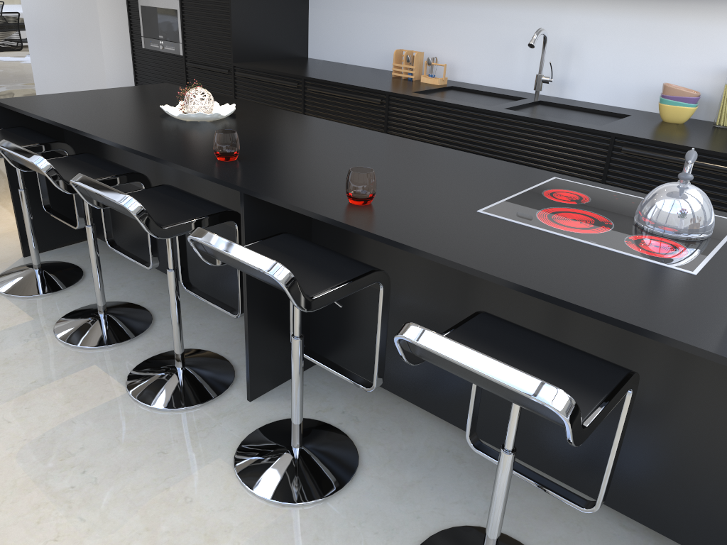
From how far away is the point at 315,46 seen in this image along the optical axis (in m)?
5.31

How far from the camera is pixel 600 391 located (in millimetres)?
1306

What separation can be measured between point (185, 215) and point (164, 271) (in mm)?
1158

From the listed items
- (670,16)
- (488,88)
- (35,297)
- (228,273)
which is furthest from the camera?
(488,88)

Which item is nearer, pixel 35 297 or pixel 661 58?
pixel 35 297

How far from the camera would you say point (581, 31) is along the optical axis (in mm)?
3891

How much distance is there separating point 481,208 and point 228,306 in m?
1.09

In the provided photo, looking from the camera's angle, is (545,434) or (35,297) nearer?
(545,434)

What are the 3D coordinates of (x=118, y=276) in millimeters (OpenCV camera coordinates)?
(-1299, 21, 3334)

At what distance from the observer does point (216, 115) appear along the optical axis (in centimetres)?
290

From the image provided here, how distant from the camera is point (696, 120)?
140 inches

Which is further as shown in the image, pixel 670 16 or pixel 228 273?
pixel 670 16

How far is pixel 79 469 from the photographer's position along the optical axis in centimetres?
205

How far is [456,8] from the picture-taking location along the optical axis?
14.4ft

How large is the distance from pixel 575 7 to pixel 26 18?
5.27m

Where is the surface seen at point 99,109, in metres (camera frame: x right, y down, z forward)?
(-1.28, -0.79, 3.04)

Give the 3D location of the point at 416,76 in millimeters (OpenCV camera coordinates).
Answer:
(376, -1394, 4472)

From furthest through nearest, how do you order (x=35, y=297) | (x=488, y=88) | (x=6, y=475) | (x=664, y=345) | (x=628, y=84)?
(x=488, y=88) > (x=628, y=84) > (x=35, y=297) > (x=6, y=475) > (x=664, y=345)

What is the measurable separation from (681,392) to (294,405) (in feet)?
3.68

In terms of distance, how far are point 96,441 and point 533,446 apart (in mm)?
1471

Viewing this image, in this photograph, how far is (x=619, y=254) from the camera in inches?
66.6

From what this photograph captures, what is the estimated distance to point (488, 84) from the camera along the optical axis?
14.4 ft

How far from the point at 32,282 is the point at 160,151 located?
4.09 ft
